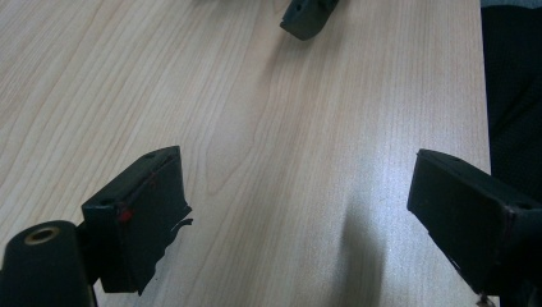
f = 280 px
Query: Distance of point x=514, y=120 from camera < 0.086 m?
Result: No
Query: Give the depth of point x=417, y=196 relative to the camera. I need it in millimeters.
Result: 93 mm
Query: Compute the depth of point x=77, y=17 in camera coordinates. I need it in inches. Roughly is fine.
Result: 8 in
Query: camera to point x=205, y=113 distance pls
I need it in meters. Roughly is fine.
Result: 0.15 m
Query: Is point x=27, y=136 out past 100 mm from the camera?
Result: Yes
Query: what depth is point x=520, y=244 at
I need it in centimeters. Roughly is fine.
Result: 6 cm
